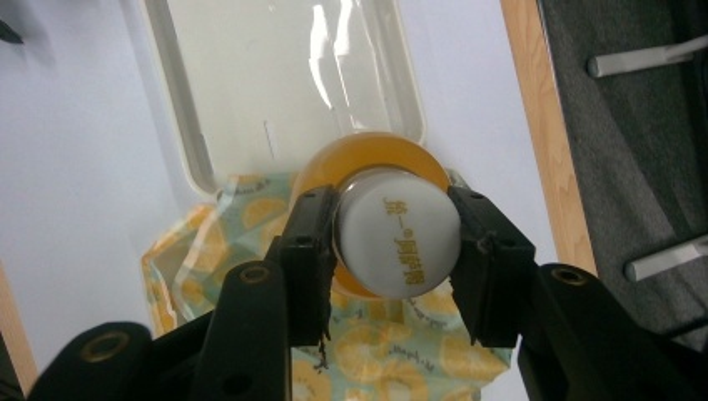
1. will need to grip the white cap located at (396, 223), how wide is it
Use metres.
0.030
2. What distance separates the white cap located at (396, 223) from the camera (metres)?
0.088
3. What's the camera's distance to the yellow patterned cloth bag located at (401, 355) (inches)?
10.9
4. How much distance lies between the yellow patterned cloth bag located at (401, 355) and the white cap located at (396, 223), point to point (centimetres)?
22.3
